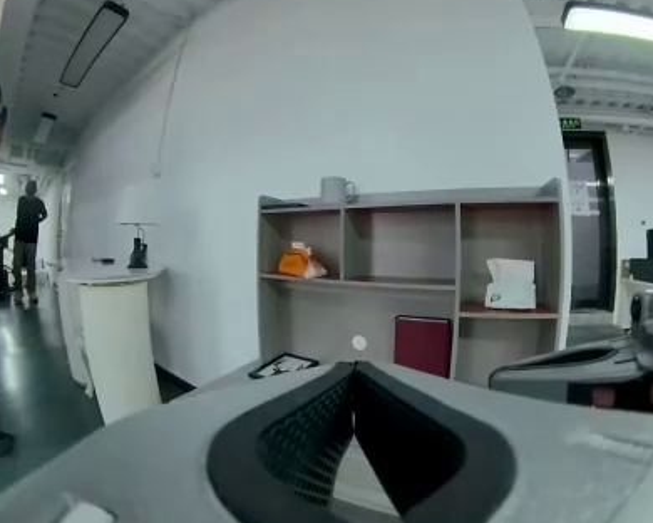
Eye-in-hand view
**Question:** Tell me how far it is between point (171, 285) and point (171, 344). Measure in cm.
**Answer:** Somewhere around 36.0 cm.

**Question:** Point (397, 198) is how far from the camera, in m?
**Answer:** Somewhere near 0.751 m.

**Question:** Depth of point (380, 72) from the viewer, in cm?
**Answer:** Roughly 74.9 cm from the viewpoint.

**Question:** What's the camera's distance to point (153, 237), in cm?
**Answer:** Depth: 145.4 cm.

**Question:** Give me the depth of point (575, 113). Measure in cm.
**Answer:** Looks like 163.8 cm.

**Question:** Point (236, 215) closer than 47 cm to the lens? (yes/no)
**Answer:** No

